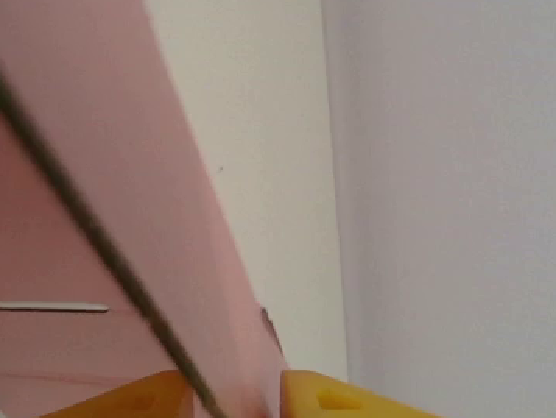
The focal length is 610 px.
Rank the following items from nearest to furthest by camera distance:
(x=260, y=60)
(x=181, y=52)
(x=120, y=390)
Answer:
(x=120, y=390) → (x=181, y=52) → (x=260, y=60)

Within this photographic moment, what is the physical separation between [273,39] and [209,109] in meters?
0.096

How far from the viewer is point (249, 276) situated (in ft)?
1.166

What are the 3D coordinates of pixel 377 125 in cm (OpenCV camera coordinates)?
(8.3, -7.1, 51.5)

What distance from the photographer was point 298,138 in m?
0.423

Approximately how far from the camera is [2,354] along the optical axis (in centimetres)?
16.9

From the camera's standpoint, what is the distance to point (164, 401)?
0.080m

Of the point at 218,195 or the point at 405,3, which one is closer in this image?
the point at 218,195

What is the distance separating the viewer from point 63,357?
6.47 inches

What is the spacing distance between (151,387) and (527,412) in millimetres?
480

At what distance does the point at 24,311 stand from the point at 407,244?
0.408m

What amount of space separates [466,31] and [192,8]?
255mm

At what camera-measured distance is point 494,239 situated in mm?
487

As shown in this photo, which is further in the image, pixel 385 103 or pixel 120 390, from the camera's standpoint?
pixel 385 103

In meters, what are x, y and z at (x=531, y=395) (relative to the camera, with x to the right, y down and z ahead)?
(0.195, 0.143, 0.492)

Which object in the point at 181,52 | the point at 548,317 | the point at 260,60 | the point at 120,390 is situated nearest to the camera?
the point at 120,390

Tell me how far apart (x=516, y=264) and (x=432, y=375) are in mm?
118

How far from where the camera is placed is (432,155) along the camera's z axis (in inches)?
19.64

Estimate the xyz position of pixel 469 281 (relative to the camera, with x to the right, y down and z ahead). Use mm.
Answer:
(152, 57, 501)

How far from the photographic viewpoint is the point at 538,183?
467 mm

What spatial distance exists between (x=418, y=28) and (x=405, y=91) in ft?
0.166

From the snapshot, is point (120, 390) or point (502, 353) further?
point (502, 353)

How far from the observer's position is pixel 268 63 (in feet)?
1.266
